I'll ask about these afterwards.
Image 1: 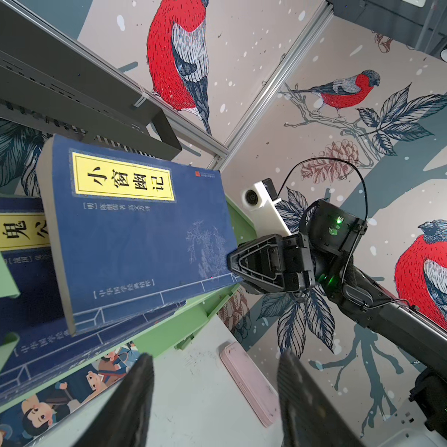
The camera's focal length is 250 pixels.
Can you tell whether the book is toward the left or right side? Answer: Left
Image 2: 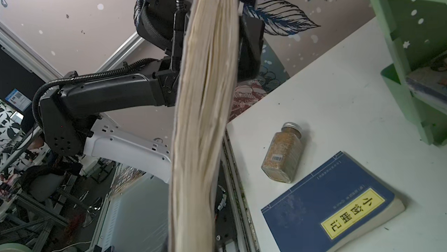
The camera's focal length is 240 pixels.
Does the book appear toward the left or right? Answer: Right
